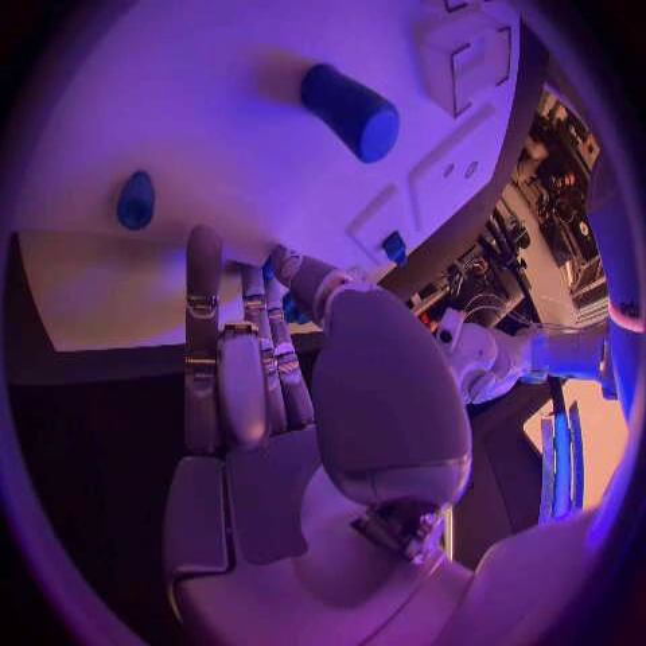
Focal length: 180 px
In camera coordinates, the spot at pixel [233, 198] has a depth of 8.0 centimeters.
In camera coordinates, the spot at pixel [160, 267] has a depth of 8.2 centimeters.
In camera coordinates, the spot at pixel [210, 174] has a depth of 6.4 centimeters.
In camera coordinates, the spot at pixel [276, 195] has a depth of 9.3 centimeters.
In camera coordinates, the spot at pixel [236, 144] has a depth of 6.0 centimeters.
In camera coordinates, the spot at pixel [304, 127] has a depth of 6.8 centimeters.
